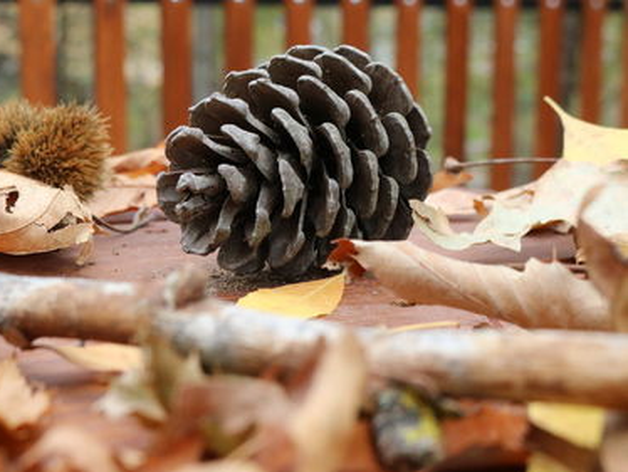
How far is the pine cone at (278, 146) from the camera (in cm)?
76.0
